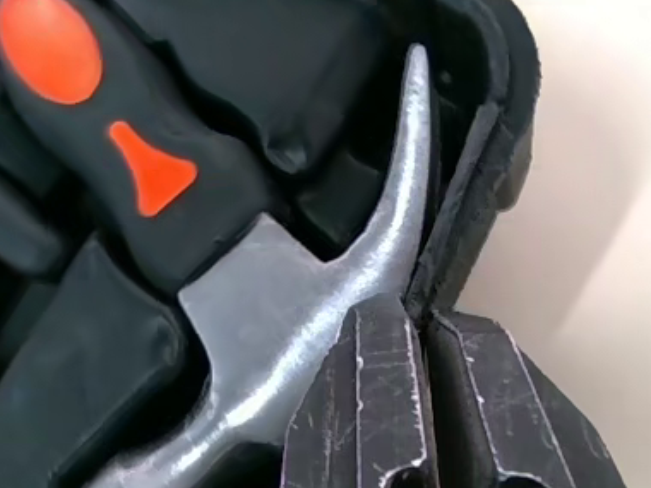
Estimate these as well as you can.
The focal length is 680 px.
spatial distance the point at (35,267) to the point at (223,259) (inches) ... 1.3
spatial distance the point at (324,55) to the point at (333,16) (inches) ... 0.3
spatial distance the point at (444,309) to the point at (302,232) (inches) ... 1.0
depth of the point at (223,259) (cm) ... 10.2
